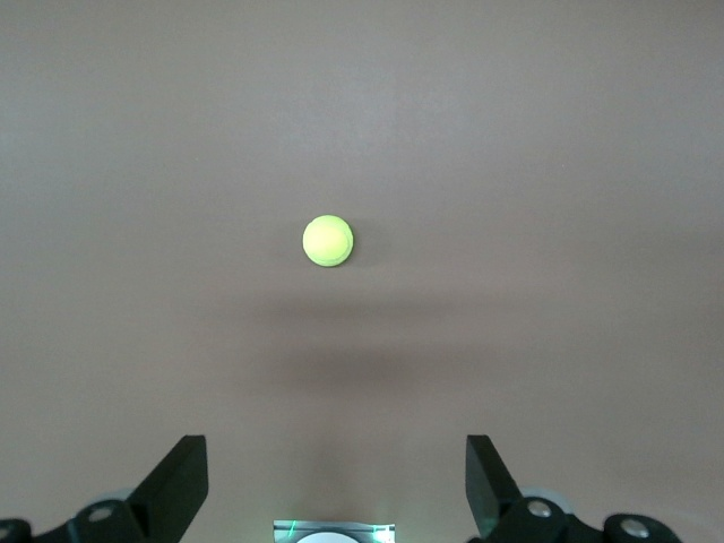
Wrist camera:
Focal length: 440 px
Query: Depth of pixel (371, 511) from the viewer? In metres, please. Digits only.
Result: 0.683
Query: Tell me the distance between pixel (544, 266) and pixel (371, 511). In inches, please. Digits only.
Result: 18.0
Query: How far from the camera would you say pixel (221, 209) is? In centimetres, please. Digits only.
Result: 60.3
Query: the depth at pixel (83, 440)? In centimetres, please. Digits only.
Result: 67.6
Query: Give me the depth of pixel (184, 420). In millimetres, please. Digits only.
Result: 664
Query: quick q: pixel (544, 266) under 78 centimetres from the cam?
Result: Yep
